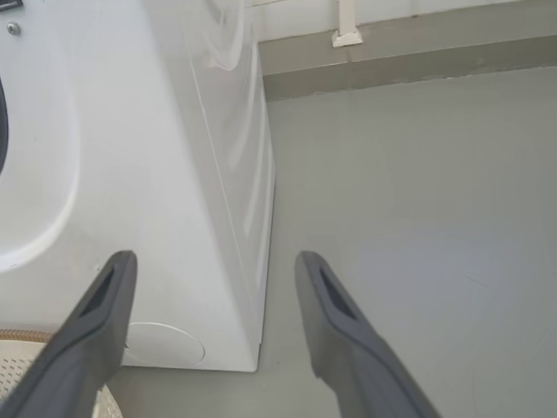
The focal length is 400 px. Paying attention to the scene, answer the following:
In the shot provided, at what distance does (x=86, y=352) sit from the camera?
0.223ft

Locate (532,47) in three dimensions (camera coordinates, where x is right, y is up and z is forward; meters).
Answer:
(0.530, 0.342, 0.920)

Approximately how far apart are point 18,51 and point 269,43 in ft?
3.067

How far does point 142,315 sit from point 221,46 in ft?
0.944

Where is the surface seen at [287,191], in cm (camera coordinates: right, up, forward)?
(1.7, 3.4, 75.4)

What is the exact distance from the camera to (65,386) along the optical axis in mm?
61

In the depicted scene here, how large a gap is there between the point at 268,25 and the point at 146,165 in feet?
2.916

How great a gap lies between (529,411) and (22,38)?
1.894 feet

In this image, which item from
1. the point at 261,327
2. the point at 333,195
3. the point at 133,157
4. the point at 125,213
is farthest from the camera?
the point at 333,195

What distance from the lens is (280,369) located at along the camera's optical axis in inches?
20.04

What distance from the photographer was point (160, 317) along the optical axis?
0.415 meters

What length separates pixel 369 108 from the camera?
92.5 centimetres

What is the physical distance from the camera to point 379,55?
3.092 feet

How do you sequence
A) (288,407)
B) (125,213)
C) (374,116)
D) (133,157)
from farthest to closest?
(374,116), (288,407), (125,213), (133,157)

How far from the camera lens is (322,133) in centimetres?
87.7

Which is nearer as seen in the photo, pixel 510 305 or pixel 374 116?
pixel 510 305

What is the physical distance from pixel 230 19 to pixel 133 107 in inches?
7.91

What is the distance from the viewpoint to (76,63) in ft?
0.739

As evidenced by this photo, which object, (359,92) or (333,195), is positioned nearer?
(333,195)

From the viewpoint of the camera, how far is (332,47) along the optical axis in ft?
3.310

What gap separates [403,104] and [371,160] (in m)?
0.207

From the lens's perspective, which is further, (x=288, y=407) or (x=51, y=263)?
(x=288, y=407)

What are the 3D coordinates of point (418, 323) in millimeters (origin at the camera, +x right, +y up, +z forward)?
(173, -142, 542)
